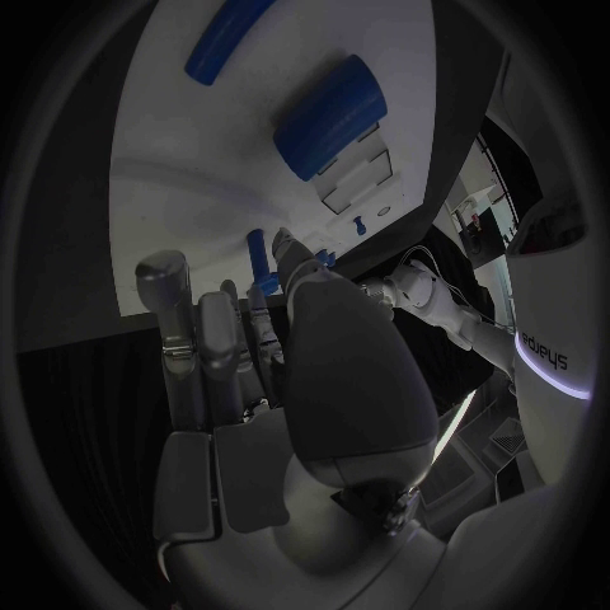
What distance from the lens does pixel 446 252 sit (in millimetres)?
1153

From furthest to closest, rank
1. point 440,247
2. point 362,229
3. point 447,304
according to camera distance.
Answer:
point 440,247
point 447,304
point 362,229

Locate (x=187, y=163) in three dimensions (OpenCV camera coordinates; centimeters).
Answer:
(-6.9, -6.8, 7.6)

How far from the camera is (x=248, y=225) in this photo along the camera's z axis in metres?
0.159

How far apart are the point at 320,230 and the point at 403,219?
0.753 ft

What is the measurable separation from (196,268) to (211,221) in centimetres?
6.6

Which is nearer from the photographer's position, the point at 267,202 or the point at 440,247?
the point at 267,202

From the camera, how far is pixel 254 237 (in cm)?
16.6

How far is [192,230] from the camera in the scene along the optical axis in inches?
4.89

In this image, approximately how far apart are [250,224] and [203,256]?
0.058 meters

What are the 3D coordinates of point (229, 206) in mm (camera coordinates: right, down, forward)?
(-59, -65, 126)

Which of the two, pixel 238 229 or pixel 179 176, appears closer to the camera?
pixel 179 176

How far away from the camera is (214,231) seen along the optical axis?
14.1cm

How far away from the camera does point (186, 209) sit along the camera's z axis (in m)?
0.103

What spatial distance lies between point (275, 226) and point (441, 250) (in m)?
1.616

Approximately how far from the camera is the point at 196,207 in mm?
108

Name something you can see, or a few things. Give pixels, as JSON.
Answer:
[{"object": "peg", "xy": [261, 261]}]

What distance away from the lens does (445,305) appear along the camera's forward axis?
0.396 metres
